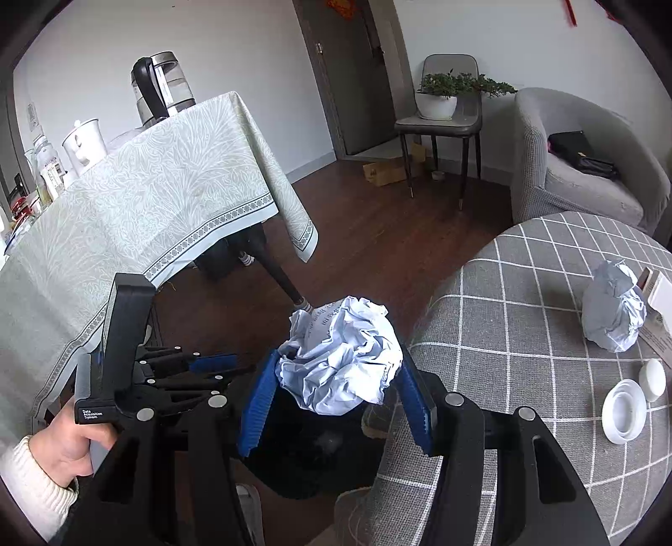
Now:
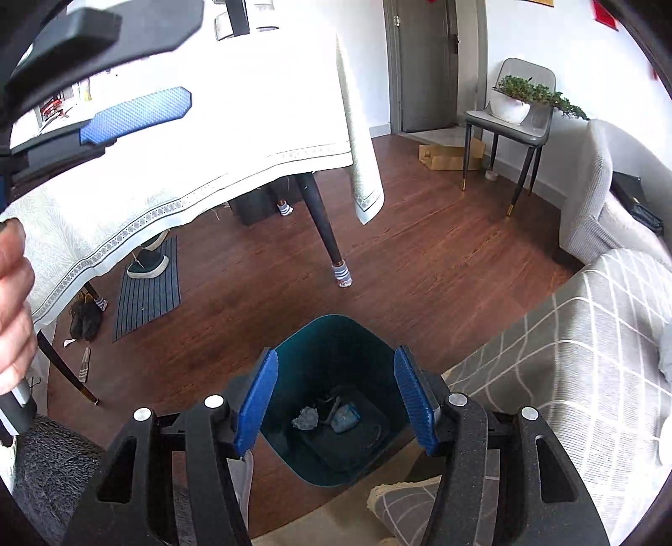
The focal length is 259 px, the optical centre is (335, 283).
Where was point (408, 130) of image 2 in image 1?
[353, 152]
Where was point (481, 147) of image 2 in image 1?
[422, 150]
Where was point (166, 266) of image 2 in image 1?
[151, 334]
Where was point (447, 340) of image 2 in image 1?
hidden
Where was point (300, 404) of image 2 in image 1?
[287, 435]
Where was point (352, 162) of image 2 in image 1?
[278, 210]
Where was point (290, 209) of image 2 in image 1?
[251, 258]
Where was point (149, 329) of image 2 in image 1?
hidden
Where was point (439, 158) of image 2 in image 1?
[382, 174]
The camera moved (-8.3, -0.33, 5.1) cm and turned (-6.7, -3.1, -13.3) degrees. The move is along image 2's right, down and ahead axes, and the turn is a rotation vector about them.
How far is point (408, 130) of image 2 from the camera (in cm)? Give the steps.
Match in image 1: (353, 152)
Lens distortion: too large to triangulate
Depth by eye ≈ 199.3 cm
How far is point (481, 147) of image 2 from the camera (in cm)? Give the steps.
Match in image 1: (422, 150)
Lens distortion: too large to triangulate
Depth by eye ≈ 127.1 cm
